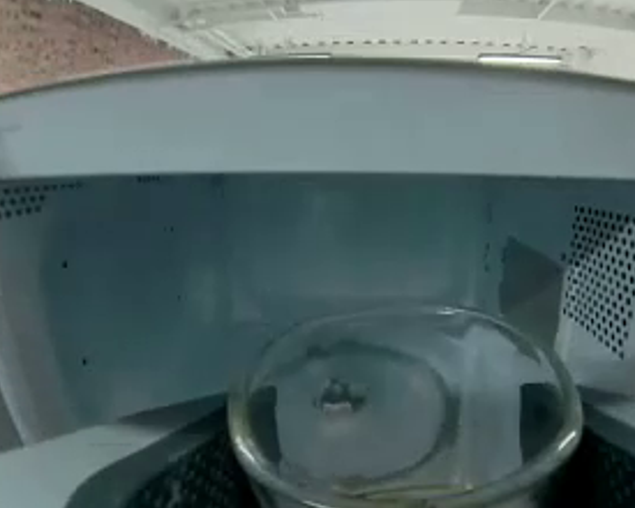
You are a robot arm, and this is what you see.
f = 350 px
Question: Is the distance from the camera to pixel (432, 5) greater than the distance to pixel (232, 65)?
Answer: Yep.

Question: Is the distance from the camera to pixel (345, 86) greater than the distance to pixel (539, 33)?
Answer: Nope.

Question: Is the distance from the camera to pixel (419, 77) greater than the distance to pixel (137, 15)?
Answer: Nope.

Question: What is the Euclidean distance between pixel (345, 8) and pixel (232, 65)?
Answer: 3.94 m.

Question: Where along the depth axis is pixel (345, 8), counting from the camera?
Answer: 3.14 m.

